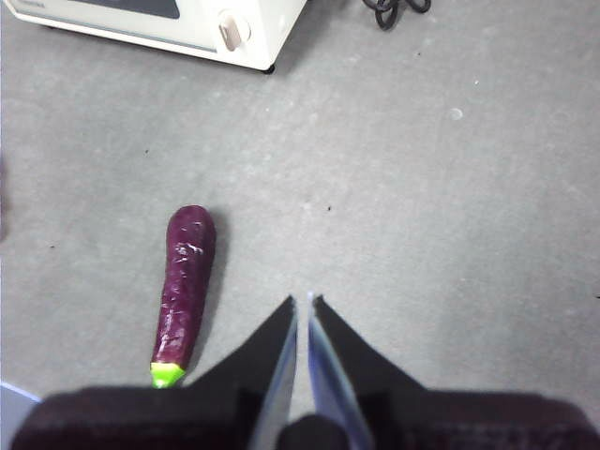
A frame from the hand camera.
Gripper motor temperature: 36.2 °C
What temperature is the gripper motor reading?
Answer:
The gripper motor is reading 36.2 °C.
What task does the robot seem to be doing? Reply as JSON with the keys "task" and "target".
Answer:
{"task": "probably reaching to pick up an object", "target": "possibly the purple eggplant"}
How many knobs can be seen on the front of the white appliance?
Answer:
One knob can be seen on the front of the white appliance.
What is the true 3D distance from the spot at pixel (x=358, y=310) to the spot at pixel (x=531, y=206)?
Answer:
193 mm
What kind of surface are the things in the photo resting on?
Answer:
They are resting on a flat, grey surface with small specks and marks on it.
